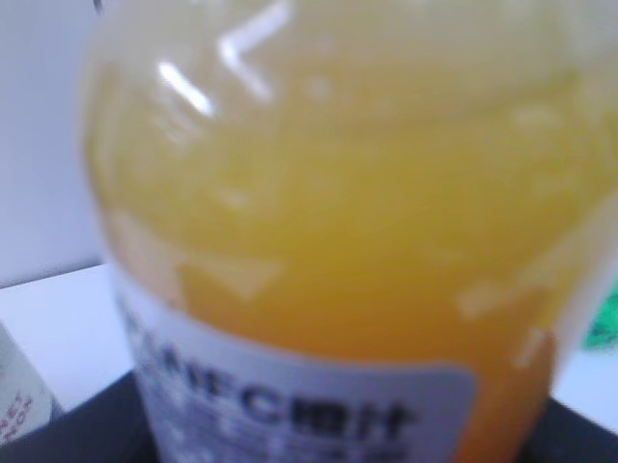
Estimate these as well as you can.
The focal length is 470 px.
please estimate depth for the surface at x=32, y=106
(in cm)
25.9 cm
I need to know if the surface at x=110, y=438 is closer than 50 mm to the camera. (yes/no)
no
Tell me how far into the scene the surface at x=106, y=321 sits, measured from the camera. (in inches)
10.6 in
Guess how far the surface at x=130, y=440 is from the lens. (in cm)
6.5 cm
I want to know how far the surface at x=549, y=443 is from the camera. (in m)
0.066 m
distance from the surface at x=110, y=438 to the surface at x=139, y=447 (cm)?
0.5 cm
